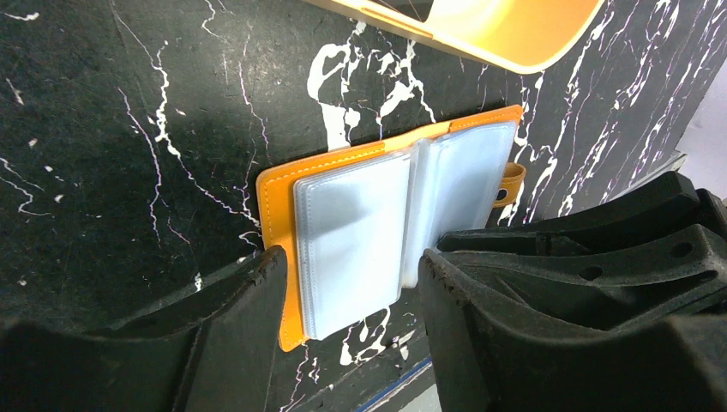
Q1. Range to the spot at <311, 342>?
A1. 0.214 m

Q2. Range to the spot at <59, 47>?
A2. 0.088 m

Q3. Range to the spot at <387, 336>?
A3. 0.266 m

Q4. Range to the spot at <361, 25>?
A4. 0.132 m

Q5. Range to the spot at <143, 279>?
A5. 0.132 m

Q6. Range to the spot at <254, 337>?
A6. 0.101 m

